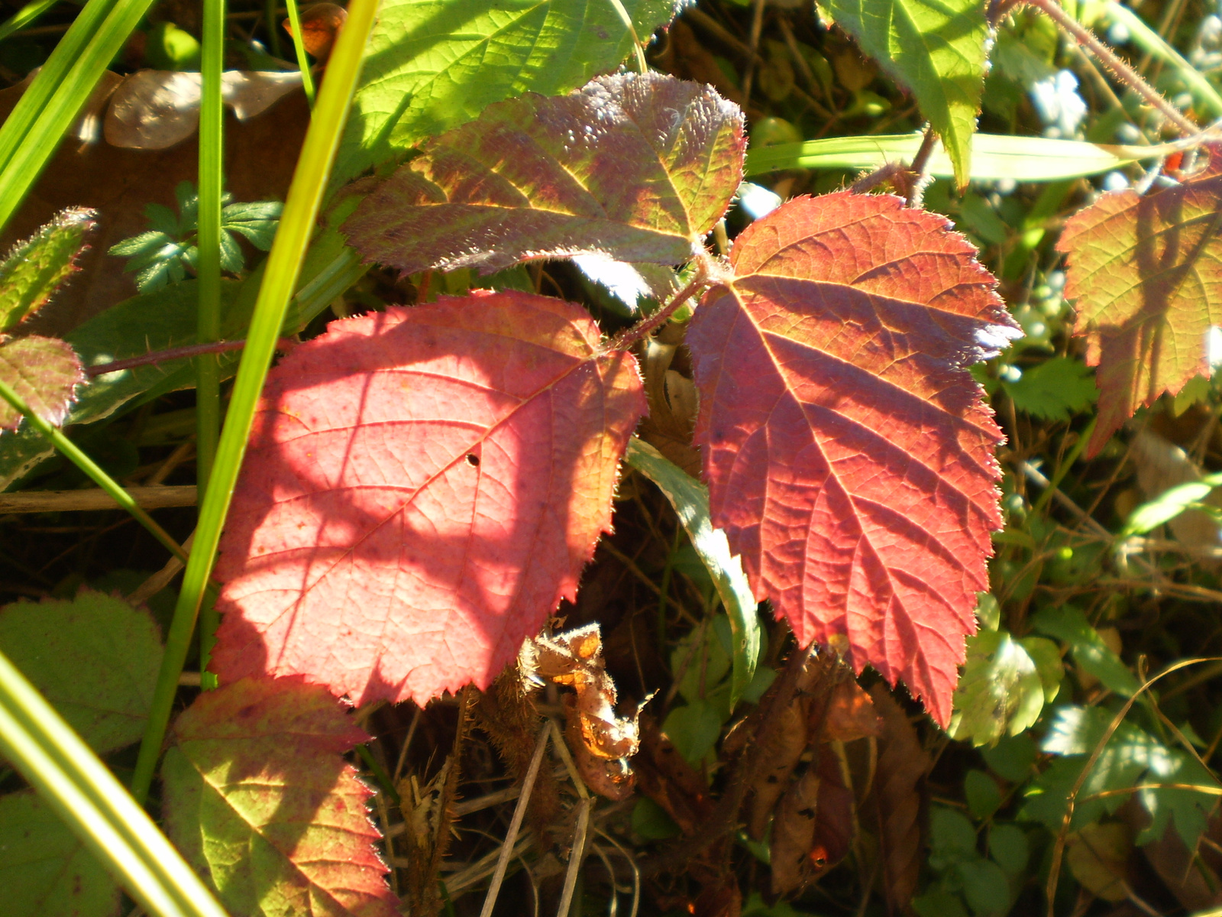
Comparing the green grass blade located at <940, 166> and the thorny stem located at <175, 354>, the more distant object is the green grass blade.
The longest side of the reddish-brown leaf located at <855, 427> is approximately 5.8 cm.
